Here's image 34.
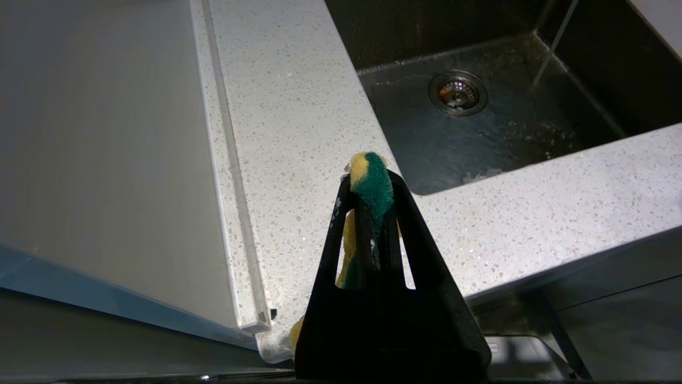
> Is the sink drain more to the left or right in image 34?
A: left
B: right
B
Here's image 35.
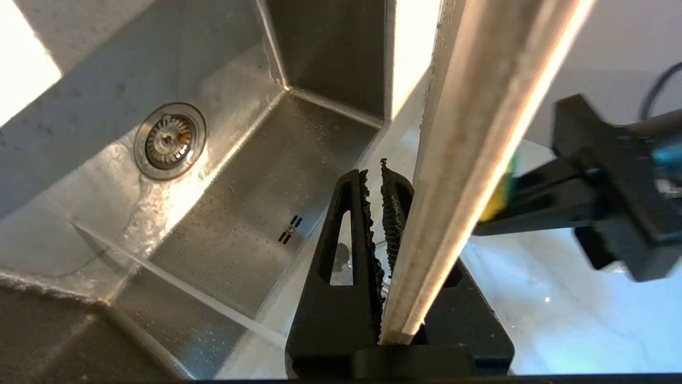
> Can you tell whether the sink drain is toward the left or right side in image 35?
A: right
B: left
B
